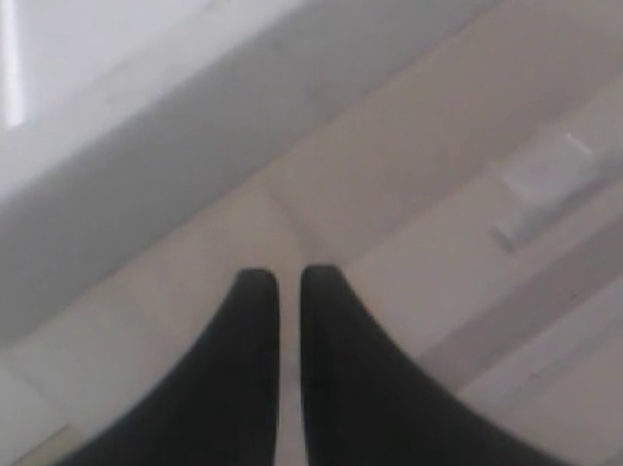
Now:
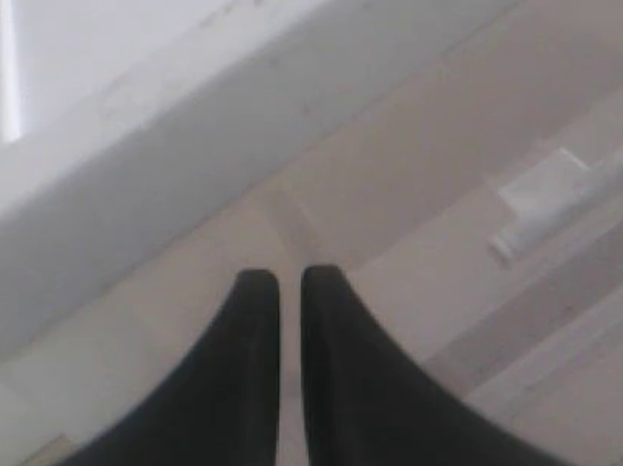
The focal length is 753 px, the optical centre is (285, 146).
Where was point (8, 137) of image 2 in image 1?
[10, 123]
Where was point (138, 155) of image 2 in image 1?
[142, 139]
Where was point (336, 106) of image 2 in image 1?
[341, 89]
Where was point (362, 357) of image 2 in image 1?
on the gripper
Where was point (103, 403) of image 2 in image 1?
[108, 390]
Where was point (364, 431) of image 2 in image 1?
on the gripper
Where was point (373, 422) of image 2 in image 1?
on the gripper
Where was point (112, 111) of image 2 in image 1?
[115, 95]
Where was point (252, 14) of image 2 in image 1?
out of view
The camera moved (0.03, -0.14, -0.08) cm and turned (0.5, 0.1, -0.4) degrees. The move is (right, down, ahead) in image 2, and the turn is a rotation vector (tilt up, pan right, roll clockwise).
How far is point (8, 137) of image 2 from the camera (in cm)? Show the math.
In image 1: (10, 123)
Lens distortion: small
Corrected for the turn = (10, 123) rotated by (-0.5, -0.1, 0.4) degrees = (9, 128)
Parallax in y = 128 - 137 = -9 px, too small to triangulate
Depth by eye ≈ 12.4 cm
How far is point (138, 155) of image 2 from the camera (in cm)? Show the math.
In image 1: (142, 139)
Lens distortion: small
Corrected for the turn = (142, 139) rotated by (-0.5, -0.1, 0.4) degrees = (141, 145)
Parallax in y = 145 - 155 = -10 px
Pixels from centre = 145 - 146 = -1 px
Depth = (focal length * move down - pixels from centre * move ahead) / parallax = (753 * (-0.14) - (-1) * (-0.08)) / (-10) = (-105.42 - 0.08) / (-10) = -105.5 / (-10) = 10.6 cm
